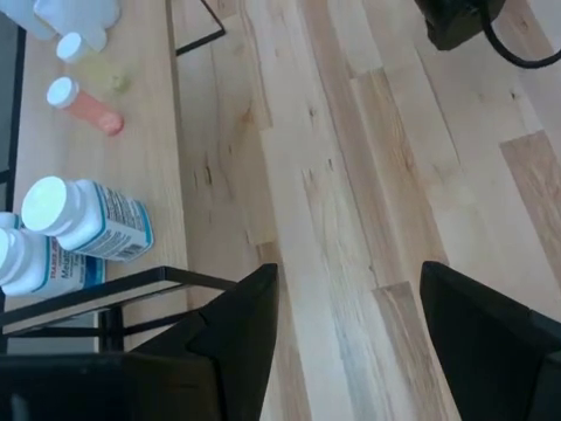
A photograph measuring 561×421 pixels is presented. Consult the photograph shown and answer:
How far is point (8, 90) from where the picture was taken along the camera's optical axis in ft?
7.841

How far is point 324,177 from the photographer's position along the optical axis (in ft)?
1.480

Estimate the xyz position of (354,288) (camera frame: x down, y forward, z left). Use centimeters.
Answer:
(8.3, 40.0, -8.0)

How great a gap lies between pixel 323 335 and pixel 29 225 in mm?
279

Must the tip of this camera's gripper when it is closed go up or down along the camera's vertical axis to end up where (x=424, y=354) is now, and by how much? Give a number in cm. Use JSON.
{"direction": "down", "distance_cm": 12.1}

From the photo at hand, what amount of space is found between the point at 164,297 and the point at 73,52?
11.25 inches

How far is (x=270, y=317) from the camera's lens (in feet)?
0.299

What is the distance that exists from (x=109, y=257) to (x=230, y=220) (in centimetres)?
18.6

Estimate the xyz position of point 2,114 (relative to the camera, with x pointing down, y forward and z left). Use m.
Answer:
(-0.560, 2.340, 1.605)

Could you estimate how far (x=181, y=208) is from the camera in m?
0.329

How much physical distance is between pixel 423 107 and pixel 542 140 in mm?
131

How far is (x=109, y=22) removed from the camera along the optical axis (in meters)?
0.435

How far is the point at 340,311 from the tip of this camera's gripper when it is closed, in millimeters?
307

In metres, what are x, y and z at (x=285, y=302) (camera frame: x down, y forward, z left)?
(0.103, 0.425, -0.007)

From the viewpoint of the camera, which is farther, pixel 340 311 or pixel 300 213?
pixel 300 213

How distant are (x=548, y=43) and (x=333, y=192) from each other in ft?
0.954

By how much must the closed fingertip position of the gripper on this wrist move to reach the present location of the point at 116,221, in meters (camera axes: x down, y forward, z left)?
(-0.012, 0.185, 0.142)

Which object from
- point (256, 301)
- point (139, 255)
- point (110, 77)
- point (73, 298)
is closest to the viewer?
point (256, 301)

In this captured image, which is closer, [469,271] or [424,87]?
[469,271]

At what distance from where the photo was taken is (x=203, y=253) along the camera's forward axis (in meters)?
0.484

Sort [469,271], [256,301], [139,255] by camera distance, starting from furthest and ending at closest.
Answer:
[469,271]
[139,255]
[256,301]

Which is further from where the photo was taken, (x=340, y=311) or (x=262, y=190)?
(x=262, y=190)

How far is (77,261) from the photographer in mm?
313

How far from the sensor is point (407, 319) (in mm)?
371

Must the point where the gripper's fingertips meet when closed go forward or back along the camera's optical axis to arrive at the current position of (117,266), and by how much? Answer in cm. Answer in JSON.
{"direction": "forward", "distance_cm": 22.5}

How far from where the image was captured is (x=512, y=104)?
391 millimetres

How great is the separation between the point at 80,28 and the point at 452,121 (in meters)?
0.411
